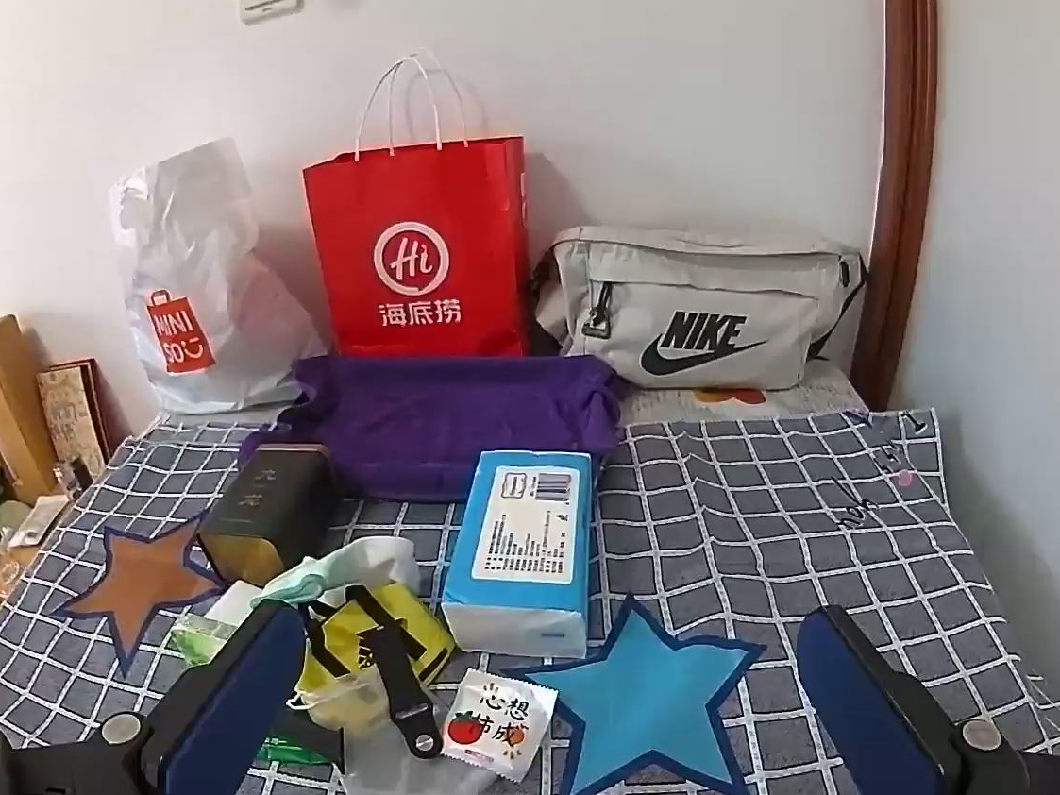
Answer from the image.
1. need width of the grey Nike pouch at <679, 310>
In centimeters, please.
Approximately 17.3 cm
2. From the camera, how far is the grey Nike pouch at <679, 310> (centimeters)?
Approximately 60.6 cm
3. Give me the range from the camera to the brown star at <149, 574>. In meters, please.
Approximately 0.421 m
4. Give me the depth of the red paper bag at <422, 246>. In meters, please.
Approximately 0.592 m
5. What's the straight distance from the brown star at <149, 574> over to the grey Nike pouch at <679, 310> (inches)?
Approximately 23.3 in
